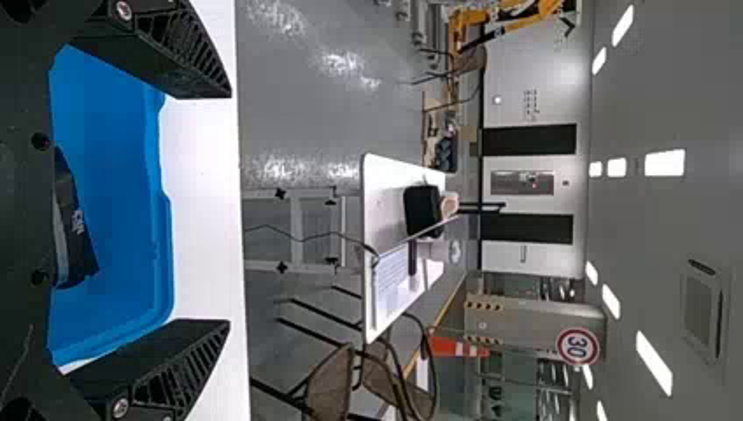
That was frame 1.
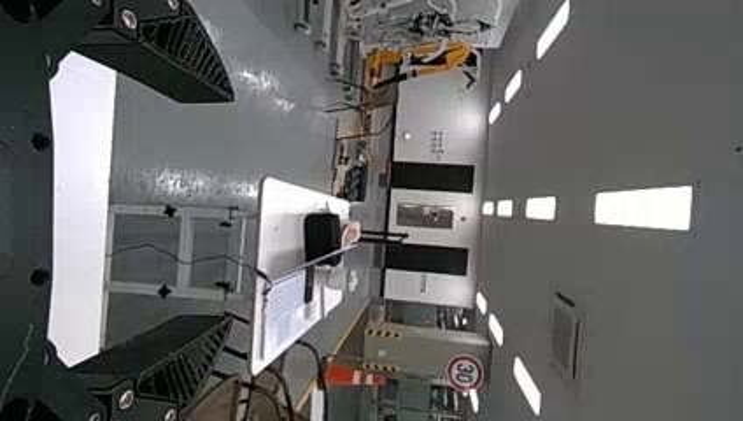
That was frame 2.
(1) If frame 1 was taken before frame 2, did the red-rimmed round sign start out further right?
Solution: yes
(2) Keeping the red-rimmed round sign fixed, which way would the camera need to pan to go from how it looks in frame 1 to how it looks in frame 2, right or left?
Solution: right
